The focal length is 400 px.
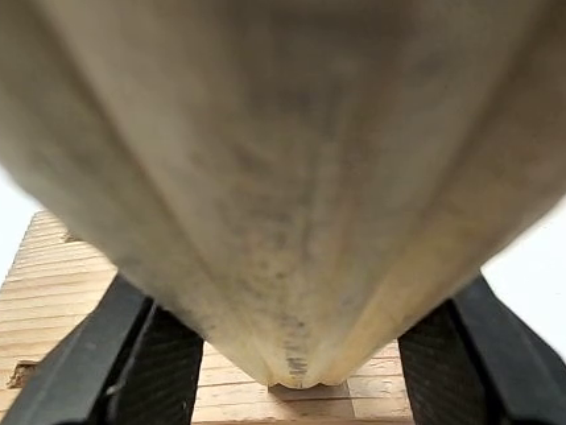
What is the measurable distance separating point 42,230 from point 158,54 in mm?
237

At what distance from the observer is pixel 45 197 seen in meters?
0.045

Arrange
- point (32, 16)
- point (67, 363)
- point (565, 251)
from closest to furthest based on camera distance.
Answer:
point (32, 16), point (67, 363), point (565, 251)

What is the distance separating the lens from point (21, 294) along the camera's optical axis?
0.670 feet

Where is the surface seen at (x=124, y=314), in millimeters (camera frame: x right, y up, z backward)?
(-25, -16, -64)

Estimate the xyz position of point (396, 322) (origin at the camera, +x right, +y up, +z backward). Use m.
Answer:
(0.020, -0.020, -0.072)

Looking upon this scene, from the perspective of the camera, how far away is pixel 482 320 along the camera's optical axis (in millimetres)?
62

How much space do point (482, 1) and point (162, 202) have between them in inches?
1.39

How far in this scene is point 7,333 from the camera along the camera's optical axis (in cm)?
19.4

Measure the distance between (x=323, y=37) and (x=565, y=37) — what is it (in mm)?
18

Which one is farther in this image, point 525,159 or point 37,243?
point 37,243

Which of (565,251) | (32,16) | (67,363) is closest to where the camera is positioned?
(32,16)

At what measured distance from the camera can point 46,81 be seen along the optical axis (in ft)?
0.111

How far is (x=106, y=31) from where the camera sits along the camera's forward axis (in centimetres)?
3.0

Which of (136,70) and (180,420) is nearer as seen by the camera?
(136,70)

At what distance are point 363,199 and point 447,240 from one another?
14 millimetres

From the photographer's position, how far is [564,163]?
3.9cm

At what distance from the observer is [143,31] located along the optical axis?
30 mm

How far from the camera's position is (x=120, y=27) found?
0.099 ft

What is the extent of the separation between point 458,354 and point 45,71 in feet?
0.207

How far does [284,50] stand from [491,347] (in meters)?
0.052

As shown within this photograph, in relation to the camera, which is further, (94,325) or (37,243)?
(37,243)

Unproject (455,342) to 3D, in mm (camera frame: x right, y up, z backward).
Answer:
(26, -20, -61)
